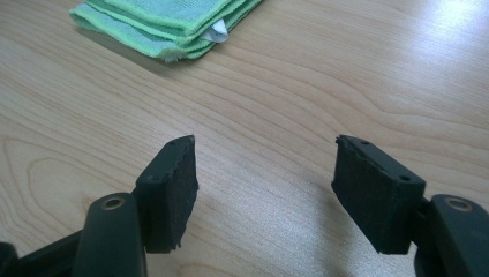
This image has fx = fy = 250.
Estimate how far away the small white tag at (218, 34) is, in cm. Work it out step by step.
Real size ≈ 1.3 cm
Endpoints: (210, 27), (224, 40)
Size in the image = √((224 − 210)² + (40 − 27)²) = 19 px
Depth = focal length × real size / size in the image = 250 × 1.3 / 19 = 17.1 cm
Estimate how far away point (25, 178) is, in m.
0.13
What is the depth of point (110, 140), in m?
0.14
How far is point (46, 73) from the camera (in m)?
0.17
